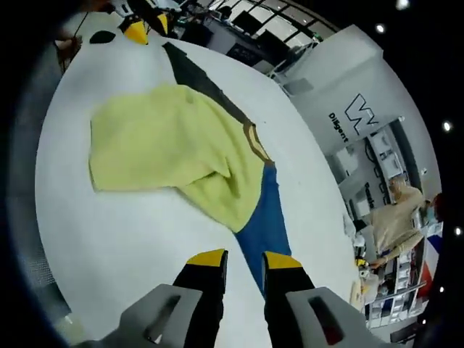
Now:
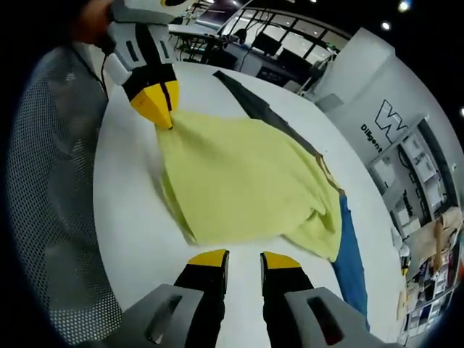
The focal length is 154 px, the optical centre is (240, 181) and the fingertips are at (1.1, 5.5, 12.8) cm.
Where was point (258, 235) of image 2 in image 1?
[150, 185]
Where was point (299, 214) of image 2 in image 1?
[195, 170]
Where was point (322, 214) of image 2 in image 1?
[225, 175]
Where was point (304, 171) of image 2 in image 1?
[217, 131]
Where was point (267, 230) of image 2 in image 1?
[159, 182]
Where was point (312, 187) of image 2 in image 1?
[219, 147]
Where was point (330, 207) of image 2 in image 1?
[244, 173]
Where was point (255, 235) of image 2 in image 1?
[147, 185]
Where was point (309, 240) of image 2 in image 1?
[207, 201]
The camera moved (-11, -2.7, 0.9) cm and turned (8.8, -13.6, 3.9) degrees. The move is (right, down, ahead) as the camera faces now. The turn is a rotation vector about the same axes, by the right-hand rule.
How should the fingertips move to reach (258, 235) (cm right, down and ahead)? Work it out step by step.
In image 1: (150, 185)
Lens distortion: too large to triangulate
Estimated depth ≈ 17.4 cm
Right of the camera ≈ 2.1 cm
Down from the camera ≈ 6.5 cm
Offset = (right, down, depth) - fingertips = (2.1, 6.5, 17.4) - (1.1, 5.5, 12.8) = (1.0, 1.0, 4.6) cm
Between the fingers? no
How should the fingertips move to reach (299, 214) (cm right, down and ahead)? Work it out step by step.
In image 1: (195, 170)
Lens distortion: too large to triangulate
Estimated depth ≈ 20.3 cm
Right of the camera ≈ 8.3 cm
Down from the camera ≈ 4.7 cm
Offset = (right, down, depth) - fingertips = (8.3, 4.7, 20.3) - (1.1, 5.5, 12.8) = (7.2, -0.8, 7.5) cm
Between the fingers? no
